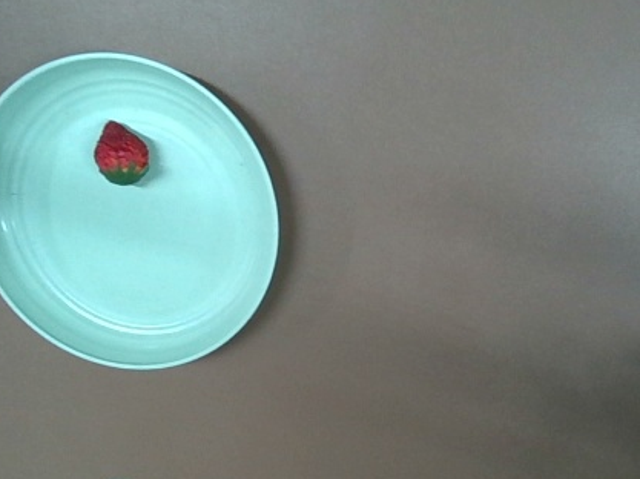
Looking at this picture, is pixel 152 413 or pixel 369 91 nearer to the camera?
pixel 369 91

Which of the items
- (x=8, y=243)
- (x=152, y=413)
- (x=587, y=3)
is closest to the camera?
(x=587, y=3)

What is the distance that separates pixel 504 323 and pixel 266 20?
243 millimetres

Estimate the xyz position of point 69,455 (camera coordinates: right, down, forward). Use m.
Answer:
(-0.192, 0.166, 0.451)

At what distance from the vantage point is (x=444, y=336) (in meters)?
0.397

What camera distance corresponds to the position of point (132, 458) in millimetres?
445

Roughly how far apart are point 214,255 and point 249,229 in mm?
31

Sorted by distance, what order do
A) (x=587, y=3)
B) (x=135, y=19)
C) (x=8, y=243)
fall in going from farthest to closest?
(x=8, y=243) > (x=135, y=19) > (x=587, y=3)

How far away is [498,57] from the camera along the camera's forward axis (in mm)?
357

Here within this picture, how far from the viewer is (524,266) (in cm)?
38.1

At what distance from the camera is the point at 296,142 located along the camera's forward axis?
1.251ft

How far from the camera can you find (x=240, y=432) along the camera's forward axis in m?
0.430

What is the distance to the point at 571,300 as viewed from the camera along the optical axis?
382 mm

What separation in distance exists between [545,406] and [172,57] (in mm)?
337

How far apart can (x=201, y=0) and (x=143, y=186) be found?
0.389 feet

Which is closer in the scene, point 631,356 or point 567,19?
point 567,19

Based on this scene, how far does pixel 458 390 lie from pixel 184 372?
0.639 ft

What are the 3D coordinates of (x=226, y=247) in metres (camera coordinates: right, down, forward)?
(-0.061, 0.006, 0.396)

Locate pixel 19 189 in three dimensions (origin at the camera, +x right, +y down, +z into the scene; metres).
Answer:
(-0.196, -0.032, 0.401)

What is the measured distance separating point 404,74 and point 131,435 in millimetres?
321

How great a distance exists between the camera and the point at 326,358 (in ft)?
1.346

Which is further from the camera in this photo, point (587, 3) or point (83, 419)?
point (83, 419)

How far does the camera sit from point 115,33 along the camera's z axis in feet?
1.246
